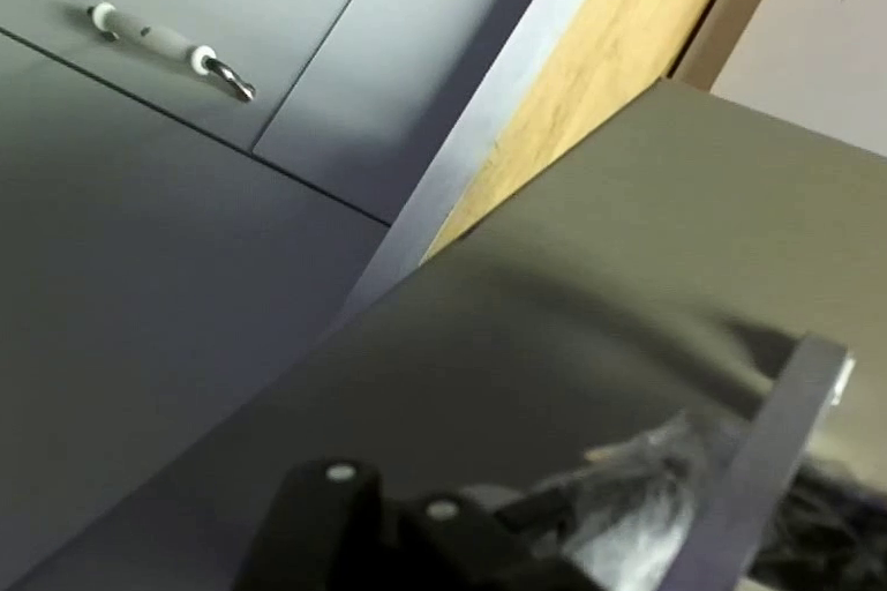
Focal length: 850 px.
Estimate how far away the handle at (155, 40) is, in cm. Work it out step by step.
True size ≈ 12.0 cm
Edge pixels: (87, 10), (250, 84)
Size in the image = √((250 - 87)² + (84 - 10)²) = 179 px
Distance = focal length · true size / size in the image = 850 · 12.0 / 179 = 57.0 cm
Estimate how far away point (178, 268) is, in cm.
50.6
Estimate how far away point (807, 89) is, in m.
0.613
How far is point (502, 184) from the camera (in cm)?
50.0
